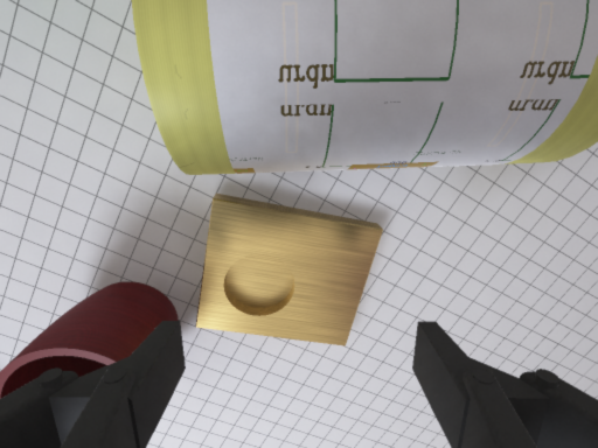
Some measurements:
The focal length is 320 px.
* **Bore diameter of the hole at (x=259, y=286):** 34mm
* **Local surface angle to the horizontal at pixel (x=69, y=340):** 90°
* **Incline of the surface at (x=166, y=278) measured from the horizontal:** 0°
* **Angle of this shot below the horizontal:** 70°
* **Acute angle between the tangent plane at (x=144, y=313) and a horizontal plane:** 85°
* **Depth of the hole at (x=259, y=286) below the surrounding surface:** 7mm
